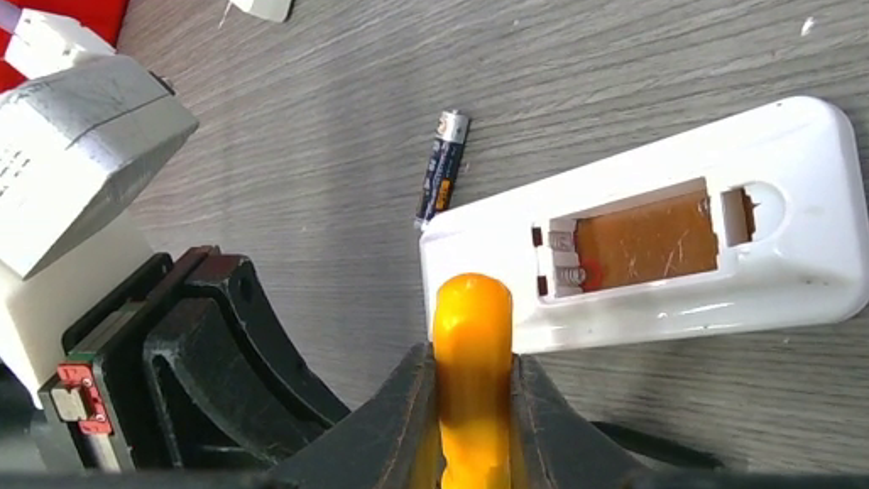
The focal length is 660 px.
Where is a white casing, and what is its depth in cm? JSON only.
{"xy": [805, 269], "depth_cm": 13.5}
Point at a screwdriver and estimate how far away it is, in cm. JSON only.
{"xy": [474, 310], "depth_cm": 12.1}
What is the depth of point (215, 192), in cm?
36.3
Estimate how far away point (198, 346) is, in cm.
16.3
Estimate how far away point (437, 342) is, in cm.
12.8
